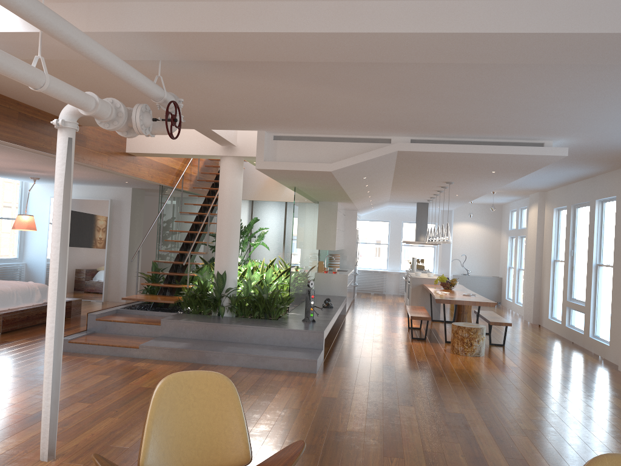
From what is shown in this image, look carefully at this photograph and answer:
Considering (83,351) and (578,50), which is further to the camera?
(83,351)

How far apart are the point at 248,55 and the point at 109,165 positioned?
442cm

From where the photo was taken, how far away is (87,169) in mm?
8007

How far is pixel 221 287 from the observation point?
24.0ft

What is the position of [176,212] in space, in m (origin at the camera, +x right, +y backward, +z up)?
(-2.47, -9.87, 0.38)

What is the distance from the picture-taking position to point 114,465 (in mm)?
2387

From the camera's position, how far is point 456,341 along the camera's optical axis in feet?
24.5

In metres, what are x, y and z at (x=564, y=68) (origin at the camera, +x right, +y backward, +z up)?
(1.68, -3.56, 1.09)

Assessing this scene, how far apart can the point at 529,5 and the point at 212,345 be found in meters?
5.01

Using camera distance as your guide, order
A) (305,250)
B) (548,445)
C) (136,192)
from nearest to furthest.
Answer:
(548,445) < (305,250) < (136,192)

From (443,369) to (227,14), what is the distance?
499 cm

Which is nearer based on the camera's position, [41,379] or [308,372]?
[41,379]

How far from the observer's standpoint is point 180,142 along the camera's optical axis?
750 cm

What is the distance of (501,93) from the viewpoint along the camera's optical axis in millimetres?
4200

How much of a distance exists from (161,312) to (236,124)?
3013 millimetres

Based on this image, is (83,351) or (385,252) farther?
(385,252)

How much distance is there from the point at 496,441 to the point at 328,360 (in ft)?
9.07

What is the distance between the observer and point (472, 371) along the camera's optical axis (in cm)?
651

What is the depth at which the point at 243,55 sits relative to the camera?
3402mm

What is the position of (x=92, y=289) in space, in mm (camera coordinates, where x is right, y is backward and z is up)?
(-4432, -10933, -1140)

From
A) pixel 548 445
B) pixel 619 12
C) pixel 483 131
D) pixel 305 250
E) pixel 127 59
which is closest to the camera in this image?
pixel 619 12

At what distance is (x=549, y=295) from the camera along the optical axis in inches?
409

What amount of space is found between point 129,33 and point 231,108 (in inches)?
83.0
